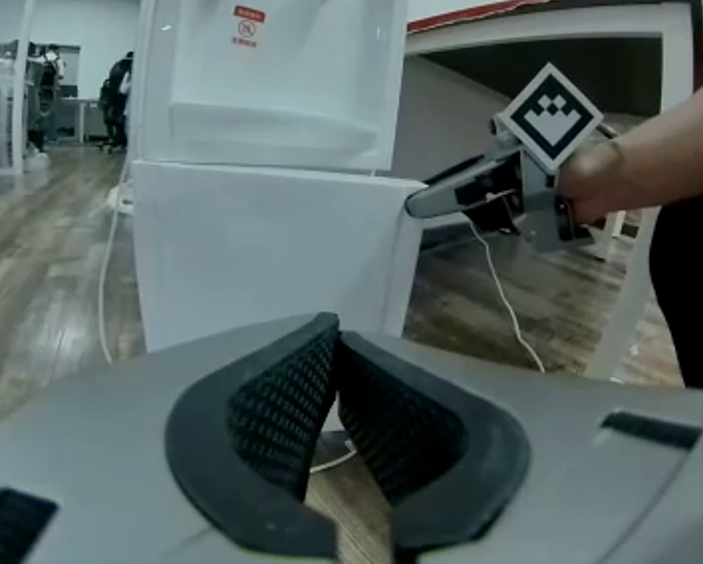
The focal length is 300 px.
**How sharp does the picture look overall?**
Somewhat soft and grainy

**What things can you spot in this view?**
I can see black gripper fingers, a white appliance, a second gripper with a black-and-white marker held by a person's arm, white cables, a wooden-look floor and people in the background.

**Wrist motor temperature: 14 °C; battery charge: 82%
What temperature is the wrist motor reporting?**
The wrist motor is reporting 14 °C.

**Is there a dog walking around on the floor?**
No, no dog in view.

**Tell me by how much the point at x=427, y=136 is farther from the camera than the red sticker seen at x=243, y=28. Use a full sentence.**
The point at x=427, y=136 is farther from the camera than the red sticker seen at x=243, y=28 by 73.3 centimetres.

